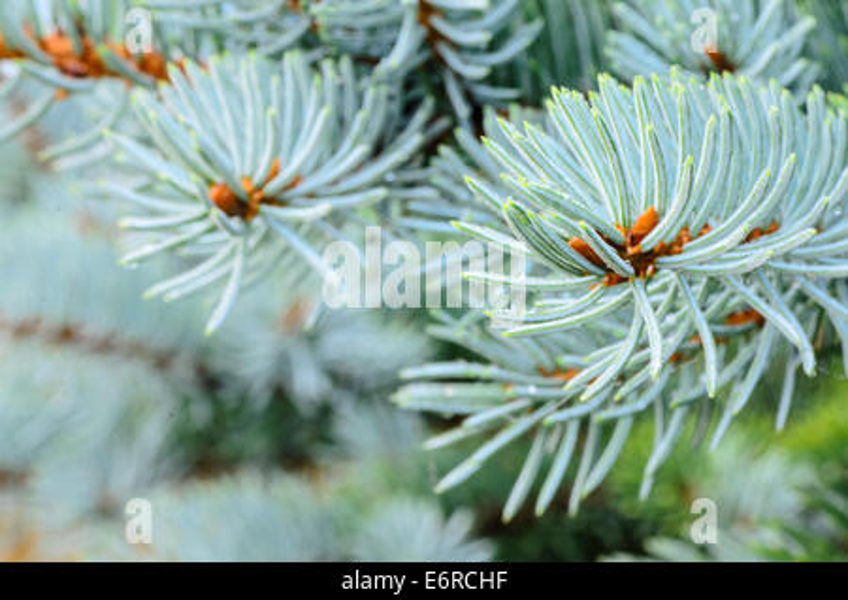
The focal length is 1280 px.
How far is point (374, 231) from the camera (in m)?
0.231
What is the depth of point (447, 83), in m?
0.231
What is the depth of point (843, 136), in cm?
18.5
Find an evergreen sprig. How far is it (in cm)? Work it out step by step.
Pixel: (257, 166)
Opposite edges: (125, 227), (430, 102)
Span in pixels = √((430 - 125)² + (227 - 102)²) = 330 px
Actual span ≈ 5.5 cm
Depth = focal length · actual span / span in pixels = 1280 · 5.5 / 330 = 21.3 cm
